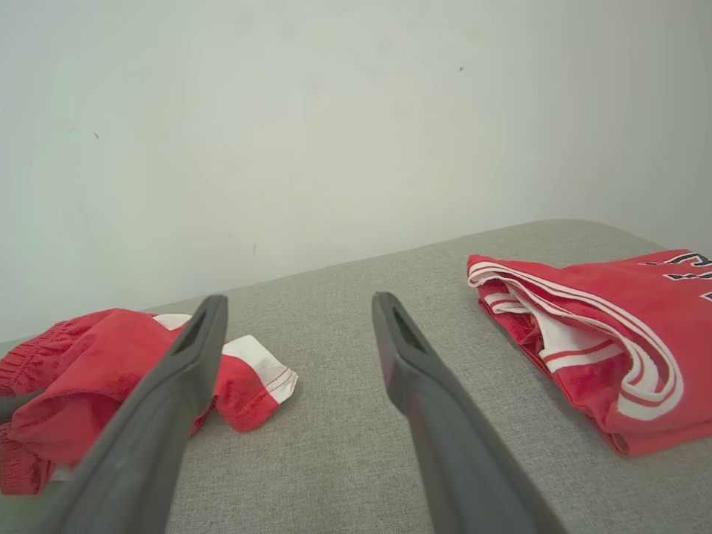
1. Which of pixel (x=389, y=369) and pixel (x=319, y=466) is at the front, depth-wise?
pixel (x=389, y=369)
2. Give me the depth of pixel (x=660, y=73). Report lengths in cm.
59.6 centimetres
3. dist pixel (x=319, y=466) to pixel (x=341, y=489), in cm?
2.0 centimetres
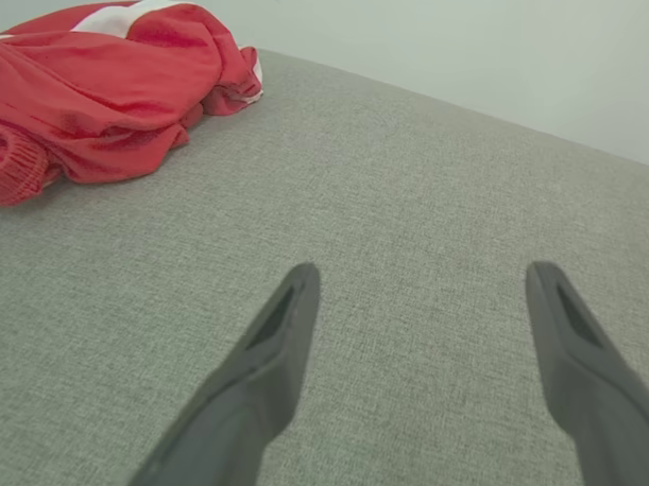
4. Which of pixel (x=30, y=325) and pixel (x=463, y=53) is at the front, depth-wise?
pixel (x=30, y=325)
5. Give me the depth of pixel (x=357, y=162). Report lengths in cm.
32.3 centimetres
6. dist pixel (x=109, y=433) to pixel (x=463, y=53), in cm?
55.4 centimetres
